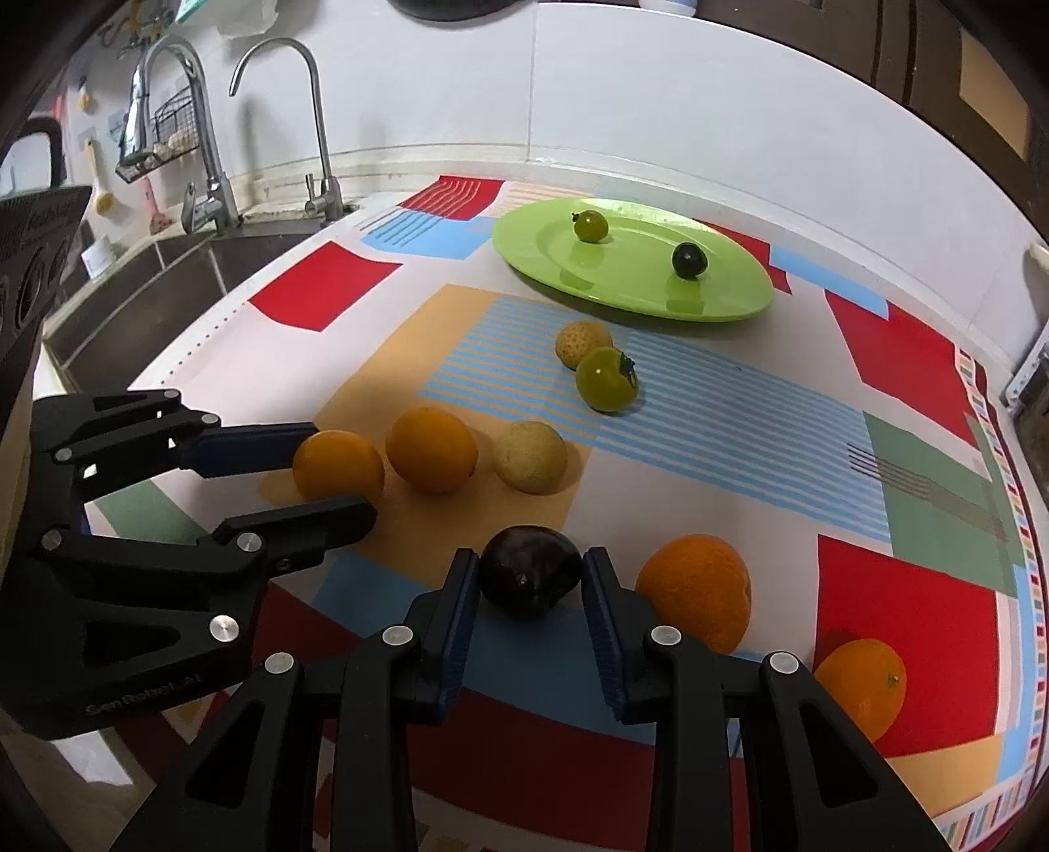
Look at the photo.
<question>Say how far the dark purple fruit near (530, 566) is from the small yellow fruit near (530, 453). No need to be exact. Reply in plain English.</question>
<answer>Measured point to point, the dark purple fruit near (530, 566) and the small yellow fruit near (530, 453) are 5 centimeters apart.</answer>
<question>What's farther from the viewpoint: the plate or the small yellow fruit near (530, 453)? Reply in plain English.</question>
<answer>Ranking the plate and the small yellow fruit near (530, 453) by depth, the farther comes out as the plate.</answer>
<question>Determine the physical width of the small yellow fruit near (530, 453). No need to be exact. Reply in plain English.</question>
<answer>The true width of the small yellow fruit near (530, 453) is 3 centimeters.</answer>
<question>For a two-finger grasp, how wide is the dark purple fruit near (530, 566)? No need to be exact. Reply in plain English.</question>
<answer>Edge to edge, the dark purple fruit near (530, 566) spans 3 centimeters.</answer>
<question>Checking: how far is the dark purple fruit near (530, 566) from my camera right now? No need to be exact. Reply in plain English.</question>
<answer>The z-distance from the camera to the dark purple fruit near (530, 566) is 11 centimeters.</answer>
